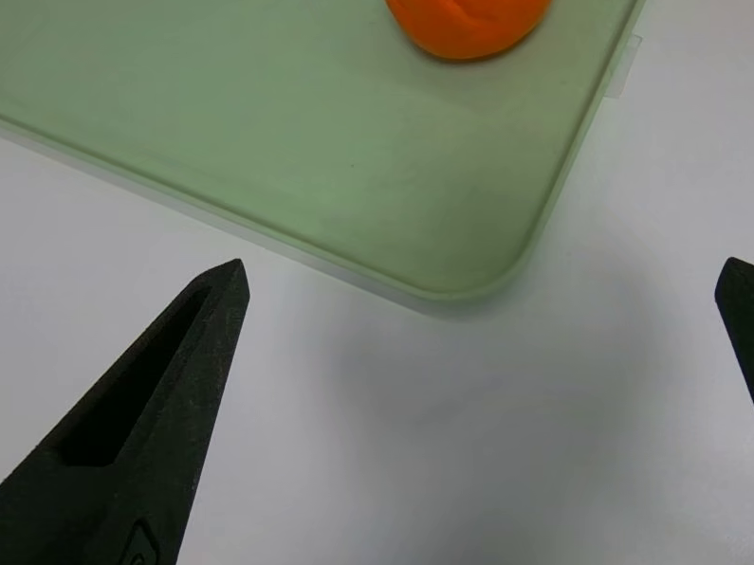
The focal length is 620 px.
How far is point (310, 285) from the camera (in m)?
0.25
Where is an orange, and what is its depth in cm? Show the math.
Location: (468, 4)
Endpoints: (390, 10), (545, 10)
Span in pixels = 545 - 390 = 155 px
True span ≈ 5.9 cm
Distance = focal length · true span / span in pixels = 620 · 5.9 / 155 = 23.6 cm
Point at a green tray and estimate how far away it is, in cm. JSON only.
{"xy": [243, 121], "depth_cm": 28.0}
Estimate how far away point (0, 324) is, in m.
0.28
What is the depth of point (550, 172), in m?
0.24
